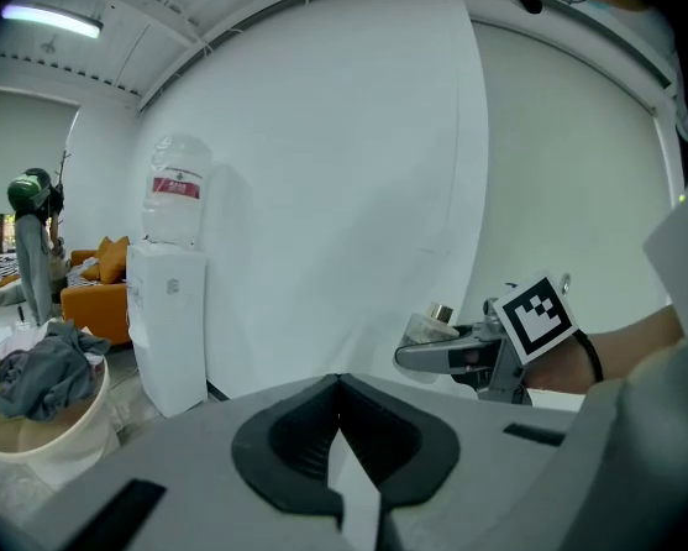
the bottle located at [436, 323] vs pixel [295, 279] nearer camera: The bottle located at [436, 323].
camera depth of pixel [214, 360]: 31.0 in.
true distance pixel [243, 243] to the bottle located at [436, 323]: 28.1 in.
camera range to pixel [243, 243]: 26.7 in.
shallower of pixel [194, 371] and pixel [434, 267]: Pixel [434, 267].
